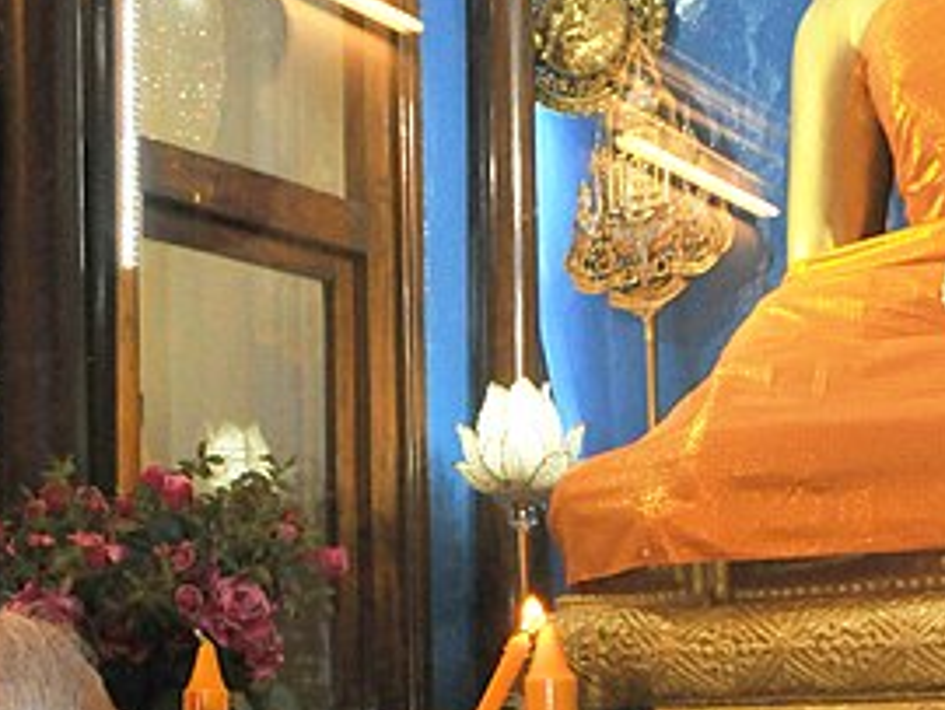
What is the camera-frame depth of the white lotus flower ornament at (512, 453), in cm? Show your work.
Opposite edges: (549, 385), (471, 488)
Real span across the view ≈ 21.1 cm
Apparent span = √((549 - 471)² + (488 - 385)²) = 129 px
Focal length ≈ 2180 px
Distance from the camera = focal length · real span / apparent span = 2180 · 21.1 / 129 = 356.6 cm
